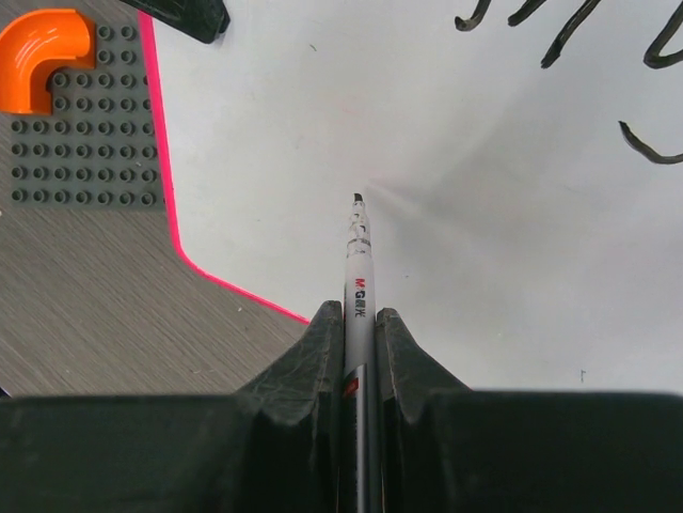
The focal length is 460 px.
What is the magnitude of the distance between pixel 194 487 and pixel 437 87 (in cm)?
14.4

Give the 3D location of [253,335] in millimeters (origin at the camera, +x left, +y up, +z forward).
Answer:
(61, -55, 329)

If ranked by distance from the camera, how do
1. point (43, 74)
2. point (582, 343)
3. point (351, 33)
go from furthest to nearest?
point (43, 74) → point (582, 343) → point (351, 33)

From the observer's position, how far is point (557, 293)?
193 millimetres

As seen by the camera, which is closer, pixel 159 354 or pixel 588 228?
pixel 588 228

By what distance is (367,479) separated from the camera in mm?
92

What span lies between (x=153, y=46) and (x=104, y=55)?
17.8 cm

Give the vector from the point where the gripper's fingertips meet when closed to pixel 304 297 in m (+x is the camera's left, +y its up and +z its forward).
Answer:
(0.028, -0.004, 0.123)

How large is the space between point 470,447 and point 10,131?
0.415 meters

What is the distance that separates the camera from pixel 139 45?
323 millimetres

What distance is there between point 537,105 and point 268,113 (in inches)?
3.97

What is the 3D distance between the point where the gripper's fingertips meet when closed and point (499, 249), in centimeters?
7.6

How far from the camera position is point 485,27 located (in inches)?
5.14

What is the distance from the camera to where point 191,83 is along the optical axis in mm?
190

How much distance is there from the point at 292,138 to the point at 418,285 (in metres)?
0.093

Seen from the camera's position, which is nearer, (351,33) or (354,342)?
(354,342)

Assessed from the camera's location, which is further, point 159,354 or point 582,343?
point 159,354

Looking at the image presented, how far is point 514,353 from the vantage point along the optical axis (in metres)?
0.233

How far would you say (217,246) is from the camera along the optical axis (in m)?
0.268

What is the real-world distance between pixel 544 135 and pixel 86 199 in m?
0.302

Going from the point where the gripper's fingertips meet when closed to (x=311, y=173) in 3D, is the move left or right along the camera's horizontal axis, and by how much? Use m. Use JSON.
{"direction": "left", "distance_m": 0.019}

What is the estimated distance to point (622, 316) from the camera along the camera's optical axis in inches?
7.26

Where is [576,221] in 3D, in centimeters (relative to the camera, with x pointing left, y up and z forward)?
(-8.7, 1.3, 16.5)

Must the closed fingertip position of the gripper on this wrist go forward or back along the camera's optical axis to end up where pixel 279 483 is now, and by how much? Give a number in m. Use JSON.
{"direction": "back", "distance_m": 0.095}

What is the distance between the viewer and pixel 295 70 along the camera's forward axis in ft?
0.547

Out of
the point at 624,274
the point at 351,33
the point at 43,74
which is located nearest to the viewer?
the point at 351,33

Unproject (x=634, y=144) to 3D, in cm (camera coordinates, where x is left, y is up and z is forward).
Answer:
(-9.0, 3.4, 13.6)
